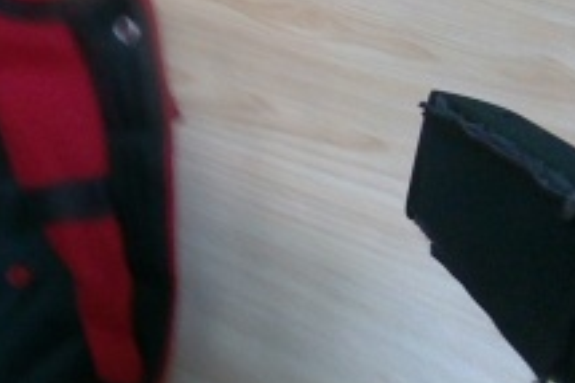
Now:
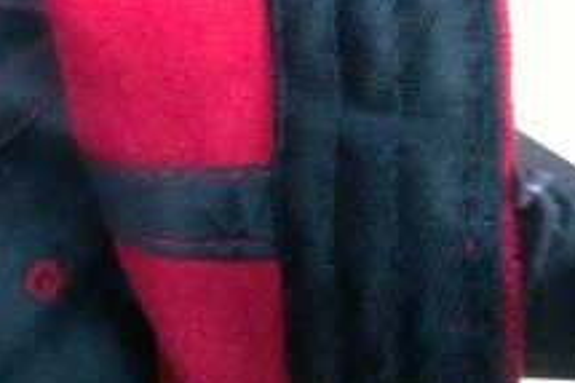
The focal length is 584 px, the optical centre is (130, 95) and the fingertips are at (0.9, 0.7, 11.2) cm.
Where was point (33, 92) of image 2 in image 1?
out of view
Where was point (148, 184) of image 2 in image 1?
[52, 194]
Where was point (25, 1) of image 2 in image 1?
out of view
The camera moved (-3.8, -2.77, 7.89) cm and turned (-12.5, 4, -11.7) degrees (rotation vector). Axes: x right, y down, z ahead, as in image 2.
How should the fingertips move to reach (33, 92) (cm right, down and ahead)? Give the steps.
In image 1: out of view, so can't triangulate
Depth ≈ 10.8 cm
Right of the camera = (x - centre x) × depth / focal length = (33 - 130) × 10.8 / 584 = -1.8 cm
Down from the camera = (y - centre y) × depth / focal length = (92 - 95) × 10.8 / 584 = -0.1 cm
Offset = (right, down, depth) - fingertips = (-1.8, -0.1, 10.8) - (0.9, 0.7, 11.2) = (-2.7, -0.8, -0.4) cm
Between the fingers? maybe
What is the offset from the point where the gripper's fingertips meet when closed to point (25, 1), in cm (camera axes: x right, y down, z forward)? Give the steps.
In image 1: out of view, so can't triangulate
Depth ≈ 11.4 cm
Right of the camera = (x - centre x) × depth / focal length = (25 - 130) × 11.4 / 584 = -2.0 cm
Down from the camera = (y - centre y) × depth / focal length = (1 - 95) × 11.4 / 584 = -1.8 cm
Offset = (right, down, depth) - fingertips = (-2.0, -1.8, 11.4) - (0.9, 0.7, 11.2) = (-2.9, -2.5, 0.2) cm
Between the fingers? no
